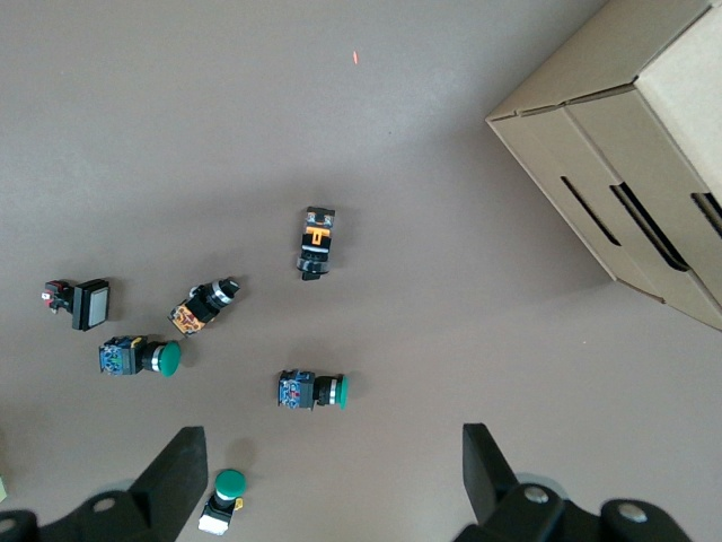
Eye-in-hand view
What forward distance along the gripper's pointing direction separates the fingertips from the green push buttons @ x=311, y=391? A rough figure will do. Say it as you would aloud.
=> Thirty-two centimetres
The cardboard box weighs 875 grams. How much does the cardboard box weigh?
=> The cardboard box weighs 875 grams.
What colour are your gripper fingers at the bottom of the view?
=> My gripper fingers are black.
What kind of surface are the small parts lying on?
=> They are lying on a plain, smooth, light grey surface.
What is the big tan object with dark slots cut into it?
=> It is a cardboard box.
